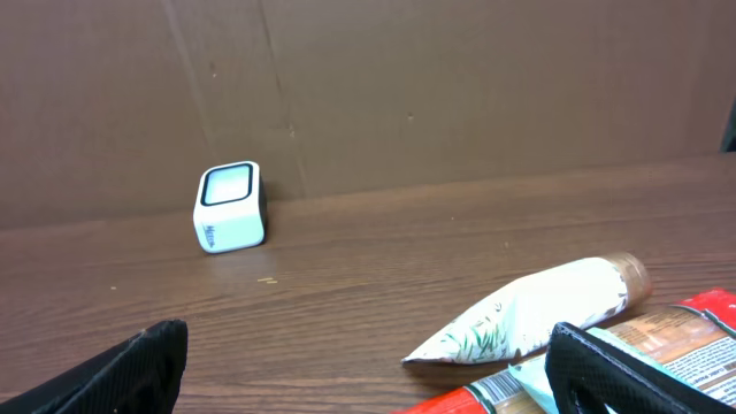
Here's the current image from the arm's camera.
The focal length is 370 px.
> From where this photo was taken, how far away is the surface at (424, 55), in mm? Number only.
540
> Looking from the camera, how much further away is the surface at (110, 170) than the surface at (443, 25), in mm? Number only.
147
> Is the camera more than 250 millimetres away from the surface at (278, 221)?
Yes.
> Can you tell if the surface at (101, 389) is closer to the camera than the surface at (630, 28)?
Yes.
